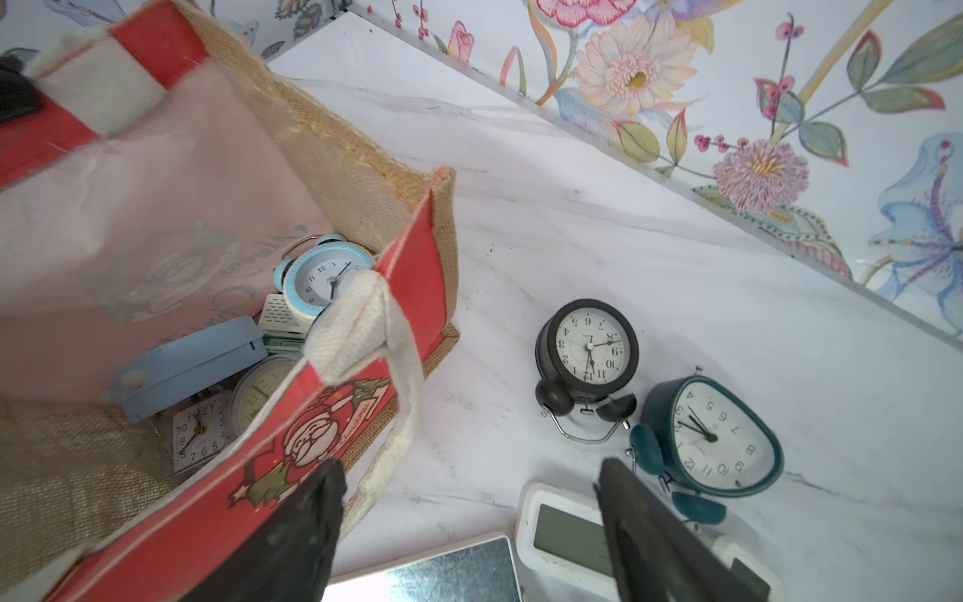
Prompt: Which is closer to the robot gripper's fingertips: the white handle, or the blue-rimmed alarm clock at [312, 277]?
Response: The white handle.

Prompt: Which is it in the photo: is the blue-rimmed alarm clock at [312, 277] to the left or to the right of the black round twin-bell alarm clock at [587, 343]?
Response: Left.

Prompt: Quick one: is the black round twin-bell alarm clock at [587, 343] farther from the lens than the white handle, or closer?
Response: Farther.

